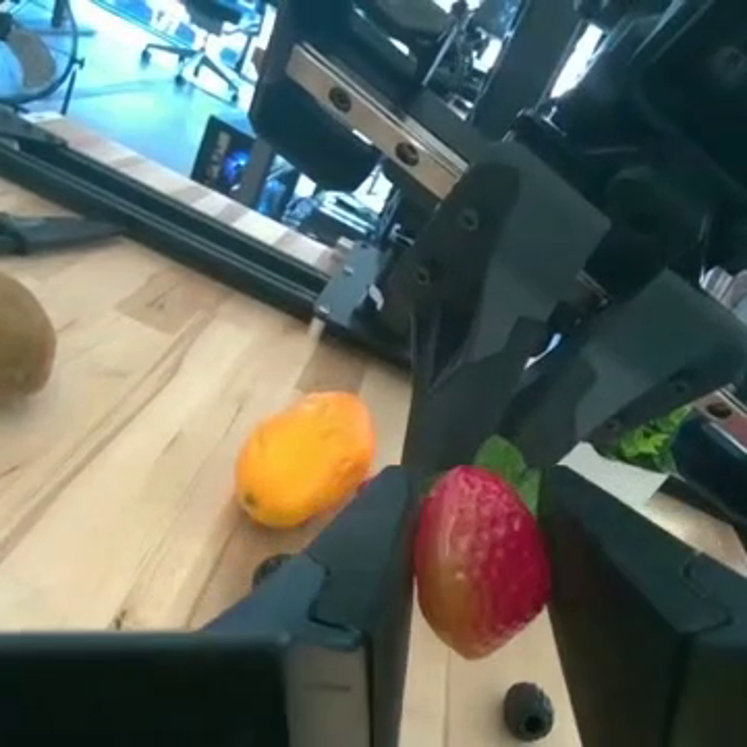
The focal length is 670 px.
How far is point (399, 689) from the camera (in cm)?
8.5
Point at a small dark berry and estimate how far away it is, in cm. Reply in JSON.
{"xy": [528, 706], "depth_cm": 30.5}
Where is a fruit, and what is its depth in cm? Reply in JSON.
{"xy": [306, 457], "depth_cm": 34.3}
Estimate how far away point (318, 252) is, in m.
0.68
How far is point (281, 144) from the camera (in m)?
0.18
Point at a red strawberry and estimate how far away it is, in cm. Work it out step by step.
Position in the image: (482, 559)
Opposite edges: (430, 493), (520, 628)
Size in the image = √((520 - 430)² + (628 - 493)²) = 162 px
True size ≈ 2.2 cm
Depth = focal length · true size / size in the image = 670 · 2.2 / 162 = 9.1 cm
